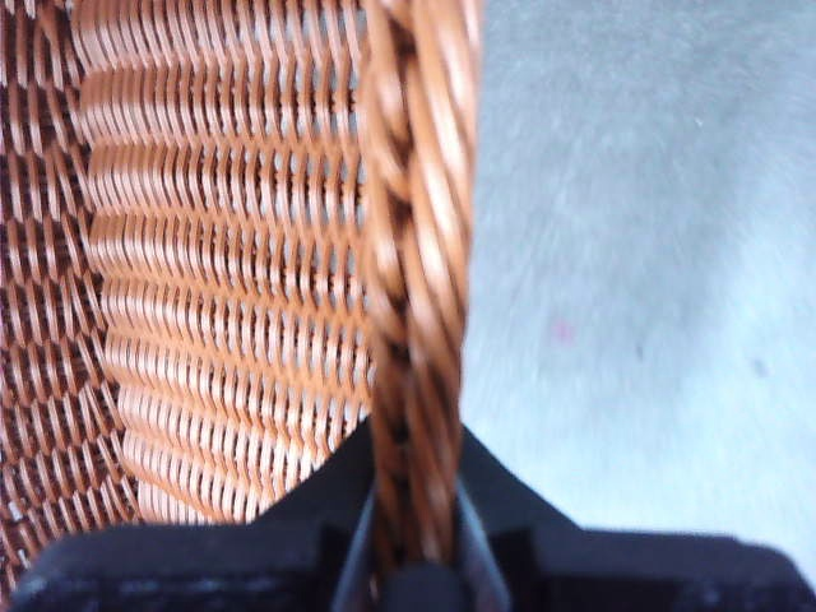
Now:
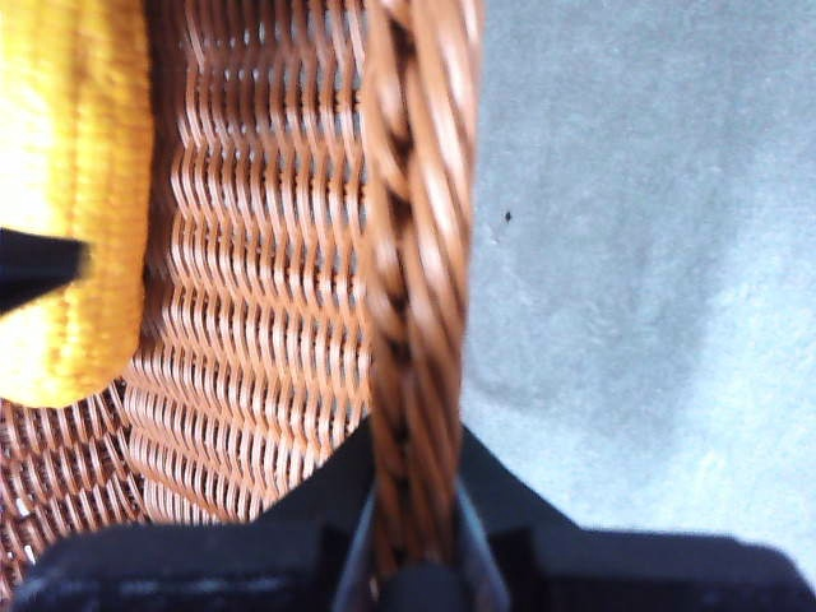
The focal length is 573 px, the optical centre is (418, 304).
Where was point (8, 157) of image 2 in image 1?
out of view
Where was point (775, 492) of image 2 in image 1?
hidden
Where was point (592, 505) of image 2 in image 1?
hidden
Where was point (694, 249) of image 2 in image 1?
hidden
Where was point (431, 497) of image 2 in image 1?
on the gripper
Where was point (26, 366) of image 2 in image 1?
out of view
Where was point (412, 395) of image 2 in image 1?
moved
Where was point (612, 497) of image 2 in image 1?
hidden
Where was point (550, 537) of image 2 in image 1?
on the gripper
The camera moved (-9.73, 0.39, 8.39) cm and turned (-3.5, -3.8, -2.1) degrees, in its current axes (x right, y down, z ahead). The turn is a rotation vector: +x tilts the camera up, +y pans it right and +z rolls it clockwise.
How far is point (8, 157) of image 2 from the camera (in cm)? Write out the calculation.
Match in image 1: out of view, so can't triangulate
Depth by eye ≈ 17.6 cm
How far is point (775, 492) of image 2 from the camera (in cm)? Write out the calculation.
Match in image 1: hidden, so can't triangulate
Depth by eye ≈ 22.6 cm
